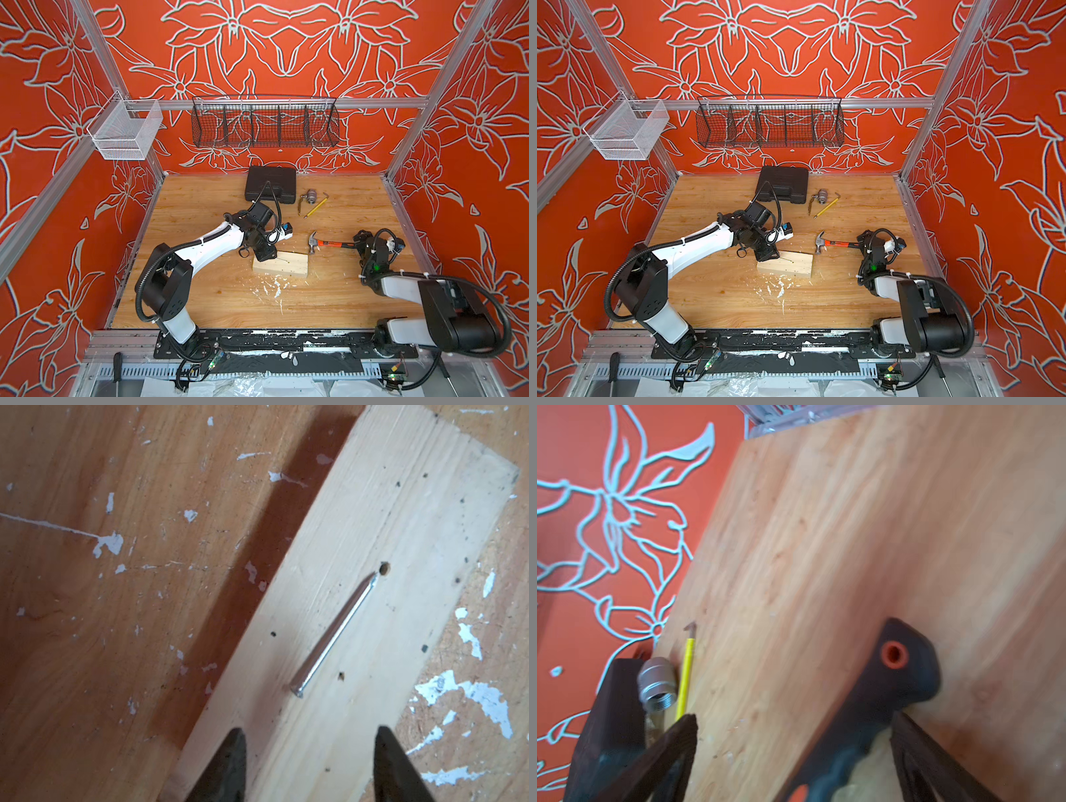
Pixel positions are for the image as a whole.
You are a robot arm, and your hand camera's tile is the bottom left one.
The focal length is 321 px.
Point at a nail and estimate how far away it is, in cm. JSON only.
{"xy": [334, 632], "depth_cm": 14.0}
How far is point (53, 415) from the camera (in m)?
0.174
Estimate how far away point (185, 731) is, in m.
0.176
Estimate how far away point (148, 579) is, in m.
0.176
